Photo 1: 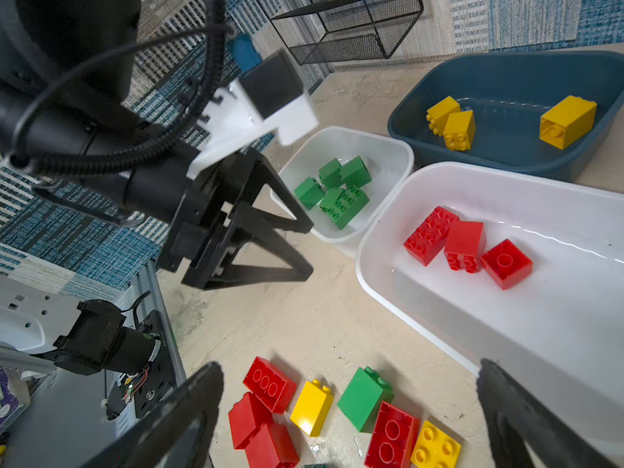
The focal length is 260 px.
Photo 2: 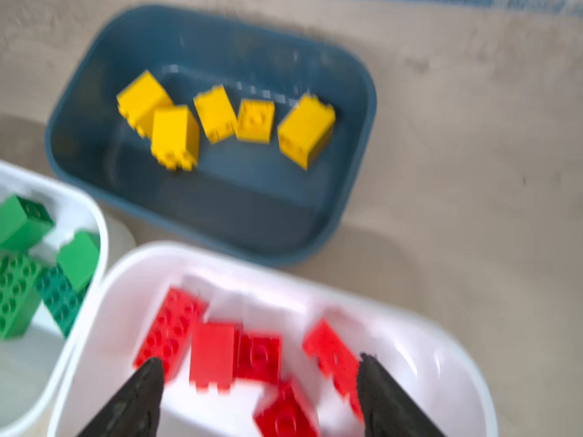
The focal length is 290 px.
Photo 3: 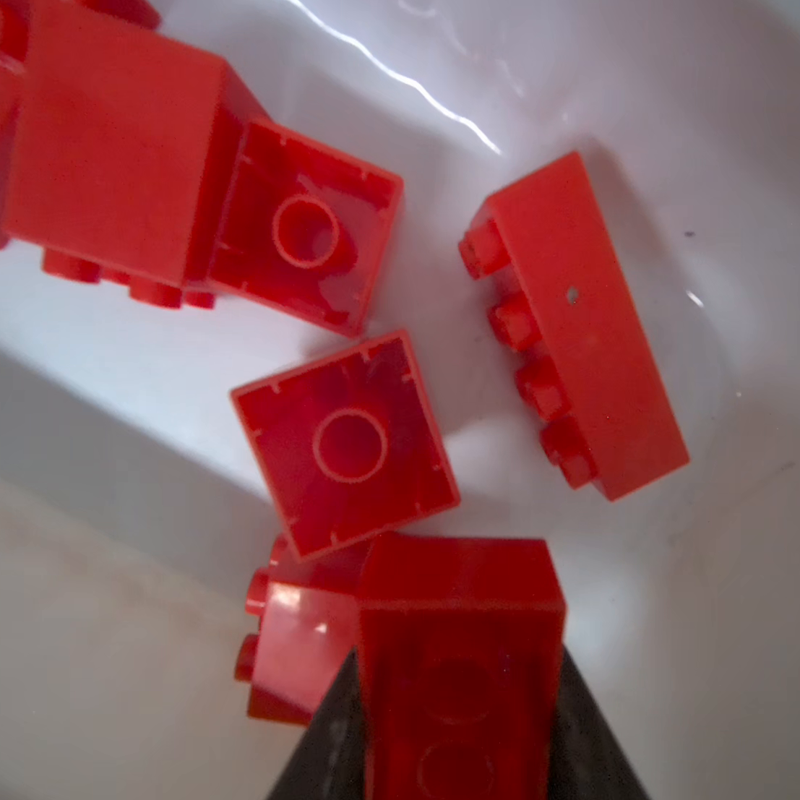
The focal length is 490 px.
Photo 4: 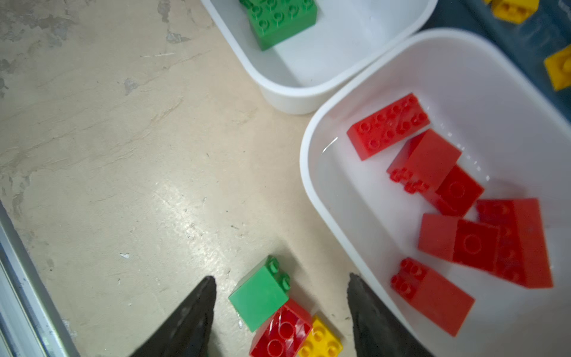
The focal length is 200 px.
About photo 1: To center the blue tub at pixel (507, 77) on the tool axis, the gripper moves 21.6 centimeters to the right and 9.9 centimeters up.
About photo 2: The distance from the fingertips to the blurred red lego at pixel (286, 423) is 12.1 centimeters.
